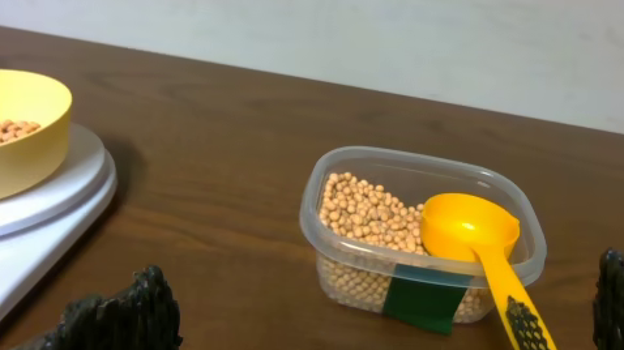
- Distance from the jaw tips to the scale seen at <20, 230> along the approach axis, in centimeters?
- It's 14.9 cm.
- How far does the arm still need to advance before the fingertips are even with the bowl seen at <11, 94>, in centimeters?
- Roughly 23.0 cm.
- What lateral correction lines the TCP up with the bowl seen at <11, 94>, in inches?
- 10.7 in to the left.
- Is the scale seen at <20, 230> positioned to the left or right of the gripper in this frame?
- Left, I think.
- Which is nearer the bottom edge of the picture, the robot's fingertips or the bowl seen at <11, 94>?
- The robot's fingertips are closer to the bottom edge than the bowl seen at <11, 94>.
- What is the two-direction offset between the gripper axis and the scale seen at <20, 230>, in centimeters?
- It's 22.6 cm to the left and 8.3 cm down in the gripper's frame.
